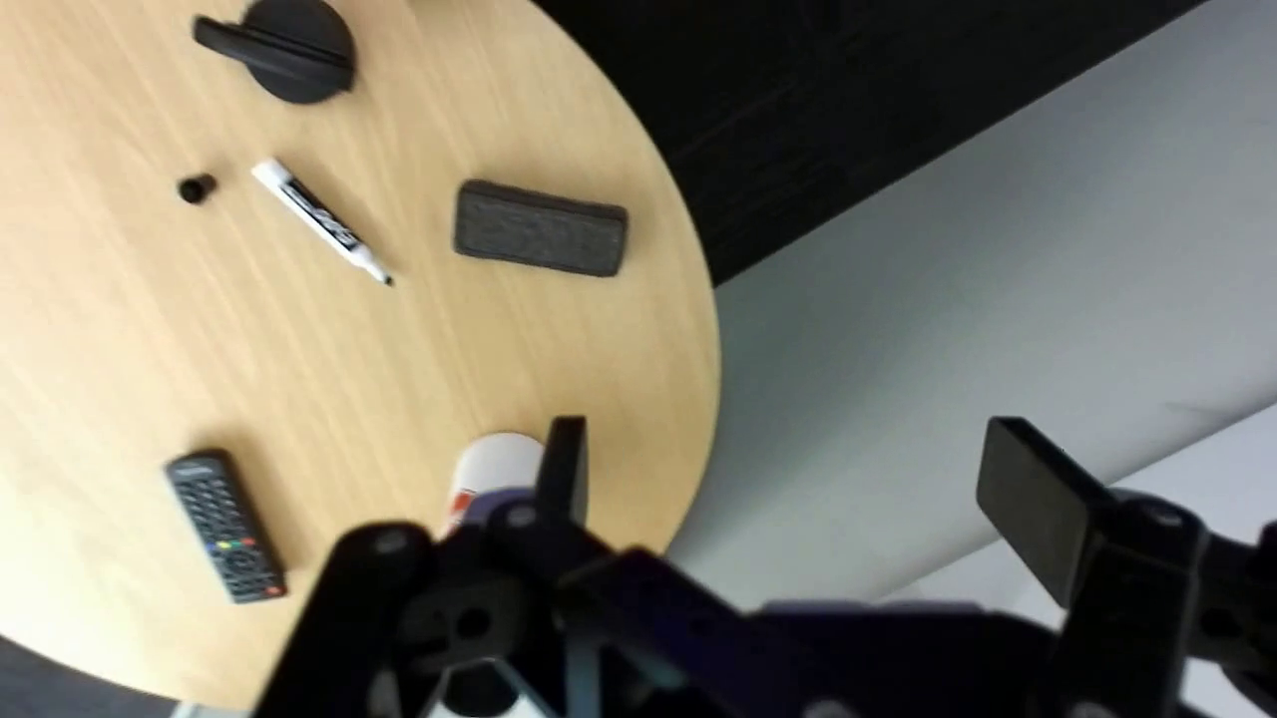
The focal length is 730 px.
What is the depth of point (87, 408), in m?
0.602
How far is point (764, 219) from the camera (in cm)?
142.7
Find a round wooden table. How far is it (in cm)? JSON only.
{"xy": [110, 360], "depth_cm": 58.5}
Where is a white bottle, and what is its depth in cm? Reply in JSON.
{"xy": [498, 460], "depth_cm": 60.9}
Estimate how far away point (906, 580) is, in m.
0.641
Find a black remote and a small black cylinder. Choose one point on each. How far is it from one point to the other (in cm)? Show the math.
Black remote: pixel (226, 528), depth ~ 63.8 cm
Small black cylinder: pixel (196, 189), depth ~ 50.7 cm
Offset across the image ~ 27.0 cm
Depth offset = 63.8 - 50.7 = 13.1 cm
Distance = sqrt(offset across the image**2 + depth offset**2) = sqrt(27.0**2 + 13.1**2) = 30.0 cm
